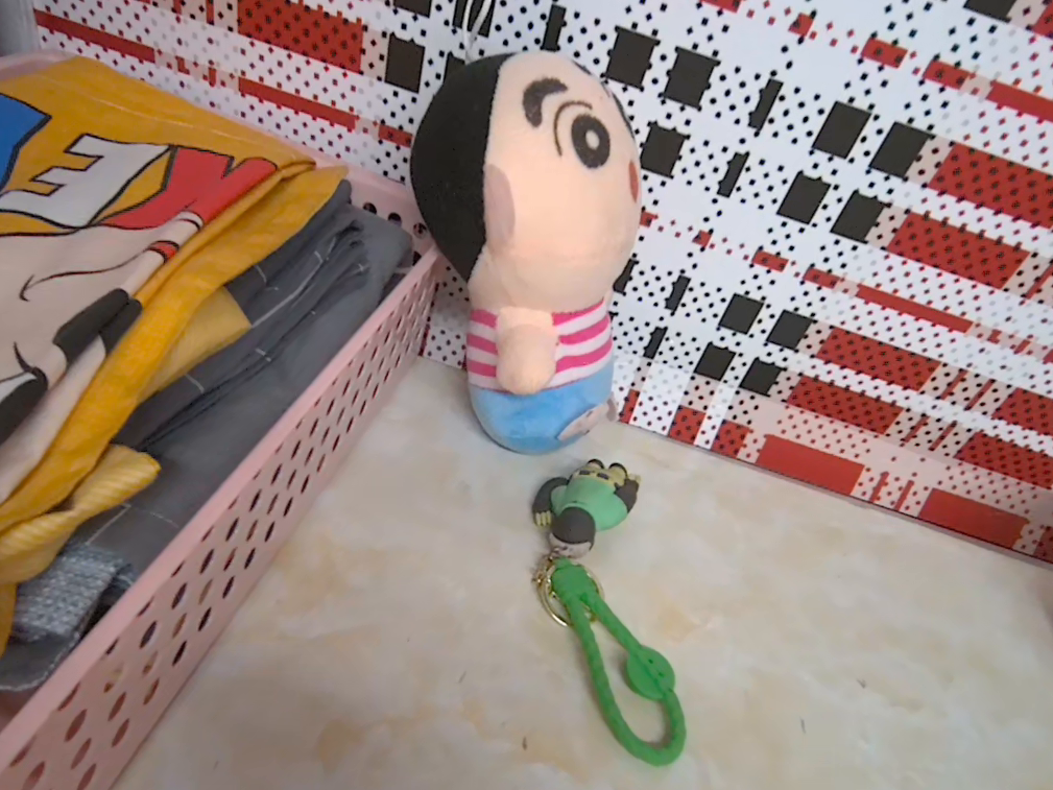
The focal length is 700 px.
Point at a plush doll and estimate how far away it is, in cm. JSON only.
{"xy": [522, 159], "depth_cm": 27.9}
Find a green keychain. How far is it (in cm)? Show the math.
Pixel: (584, 503)
Opposite edges: (574, 472), (628, 751)
Size in pixels = √((628 - 574)² + (751 - 472)²) = 284 px
Real size ≈ 12.7 cm
Distance from the camera = focal length × real size / size in pixels = 700 × 12.7 / 284 = 31.3 cm
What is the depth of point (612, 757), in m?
0.28
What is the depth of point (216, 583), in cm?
24.4
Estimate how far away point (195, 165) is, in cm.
31.3
